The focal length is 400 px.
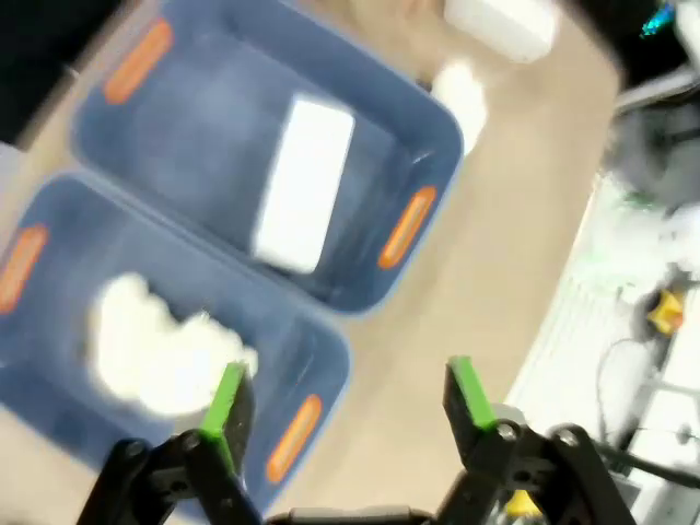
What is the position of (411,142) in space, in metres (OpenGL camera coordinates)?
(0.062, 0.125, -0.378)

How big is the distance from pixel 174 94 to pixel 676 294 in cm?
105.1

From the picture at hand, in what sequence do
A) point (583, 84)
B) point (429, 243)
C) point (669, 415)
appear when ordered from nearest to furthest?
point (429, 243) → point (583, 84) → point (669, 415)

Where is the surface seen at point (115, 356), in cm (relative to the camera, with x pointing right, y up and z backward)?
(-18.4, -6.9, -27.0)

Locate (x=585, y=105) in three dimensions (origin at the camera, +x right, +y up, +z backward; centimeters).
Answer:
(35.7, 24.7, -49.1)

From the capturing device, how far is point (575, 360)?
2.187 ft

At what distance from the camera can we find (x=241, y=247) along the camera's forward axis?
0.347m

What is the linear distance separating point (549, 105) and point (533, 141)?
0.074 metres

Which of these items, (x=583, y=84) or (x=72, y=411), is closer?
(x=72, y=411)

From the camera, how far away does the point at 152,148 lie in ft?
1.053

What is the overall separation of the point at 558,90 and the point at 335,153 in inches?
15.61

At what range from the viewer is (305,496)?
0.365m

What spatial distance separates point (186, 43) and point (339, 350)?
0.318m

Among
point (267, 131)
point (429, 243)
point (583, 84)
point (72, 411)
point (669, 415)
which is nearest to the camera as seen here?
point (72, 411)

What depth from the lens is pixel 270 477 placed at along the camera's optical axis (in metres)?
0.285

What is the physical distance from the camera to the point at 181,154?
1.082 ft

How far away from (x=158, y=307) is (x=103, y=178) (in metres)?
0.110

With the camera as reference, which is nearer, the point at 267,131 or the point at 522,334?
the point at 267,131

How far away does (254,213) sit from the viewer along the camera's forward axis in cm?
35.1

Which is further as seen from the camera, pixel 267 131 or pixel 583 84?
pixel 583 84

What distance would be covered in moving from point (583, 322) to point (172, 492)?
0.770m

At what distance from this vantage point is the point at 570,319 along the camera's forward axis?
2.162 feet

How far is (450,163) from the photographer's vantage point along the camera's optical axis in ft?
1.064
